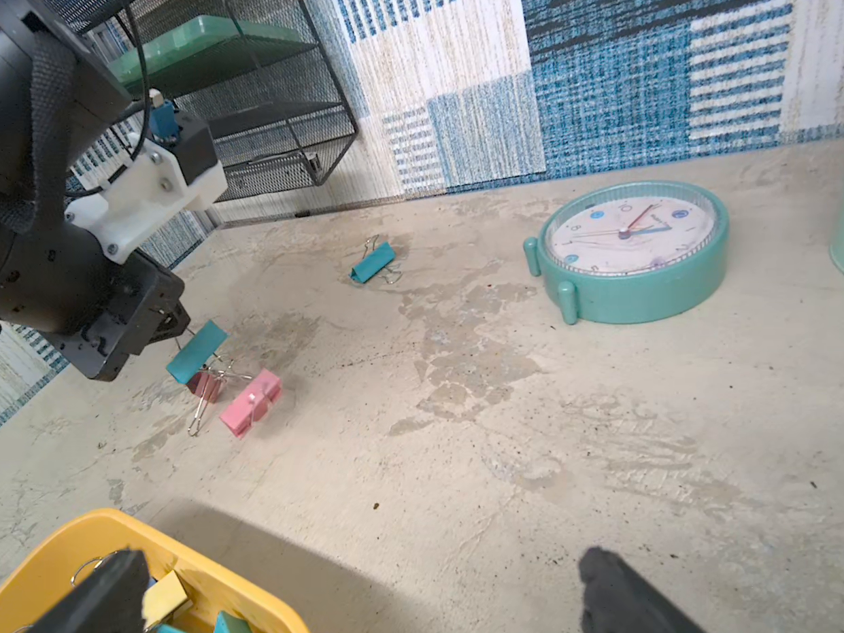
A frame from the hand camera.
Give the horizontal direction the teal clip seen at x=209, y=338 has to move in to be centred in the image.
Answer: right
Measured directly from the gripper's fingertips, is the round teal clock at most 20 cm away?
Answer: no
